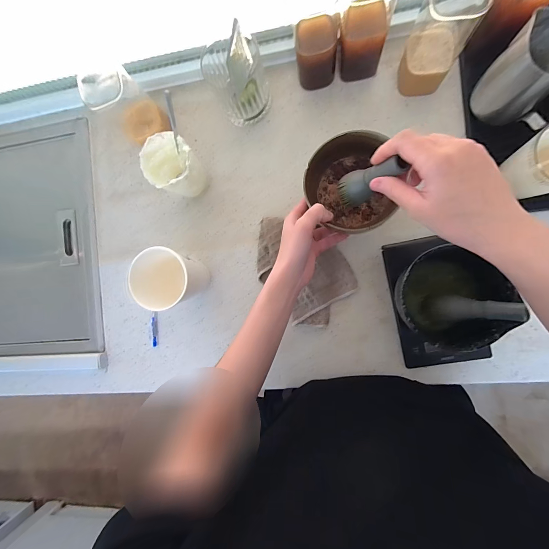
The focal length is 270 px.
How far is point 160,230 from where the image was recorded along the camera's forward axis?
49.5 centimetres

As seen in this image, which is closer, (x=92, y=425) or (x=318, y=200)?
(x=318, y=200)

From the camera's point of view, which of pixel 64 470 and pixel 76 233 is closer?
pixel 76 233

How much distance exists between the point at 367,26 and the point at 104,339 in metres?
0.643

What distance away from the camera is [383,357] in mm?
429

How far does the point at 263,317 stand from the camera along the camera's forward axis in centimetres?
32.8

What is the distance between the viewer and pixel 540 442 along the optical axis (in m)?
1.129

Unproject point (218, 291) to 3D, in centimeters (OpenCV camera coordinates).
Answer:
(-9.7, 2.9, 47.7)

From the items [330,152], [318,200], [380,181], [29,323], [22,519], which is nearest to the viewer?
[380,181]

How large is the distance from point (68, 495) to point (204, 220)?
5.811 feet

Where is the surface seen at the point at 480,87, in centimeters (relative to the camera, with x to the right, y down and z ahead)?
(28.9, -26.3, 38.5)

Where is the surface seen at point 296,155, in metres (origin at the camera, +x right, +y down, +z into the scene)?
(0.036, -0.200, 0.459)

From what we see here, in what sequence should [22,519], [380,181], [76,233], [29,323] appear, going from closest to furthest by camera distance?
[380,181] < [76,233] < [29,323] < [22,519]

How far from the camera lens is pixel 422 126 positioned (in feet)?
1.373

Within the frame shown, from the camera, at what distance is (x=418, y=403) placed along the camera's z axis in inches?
16.01

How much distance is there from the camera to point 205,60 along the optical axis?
394 mm

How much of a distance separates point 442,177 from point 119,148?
1.742 ft

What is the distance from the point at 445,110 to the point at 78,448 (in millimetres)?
1928

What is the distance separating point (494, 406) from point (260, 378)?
4.092ft

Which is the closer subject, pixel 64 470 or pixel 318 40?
pixel 318 40

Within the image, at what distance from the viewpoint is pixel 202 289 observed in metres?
0.459

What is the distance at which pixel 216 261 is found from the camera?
18.90 inches

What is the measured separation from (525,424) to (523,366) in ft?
3.751
